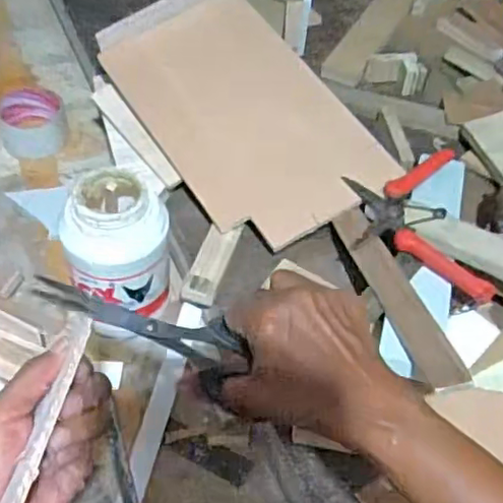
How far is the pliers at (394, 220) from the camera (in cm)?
58.6
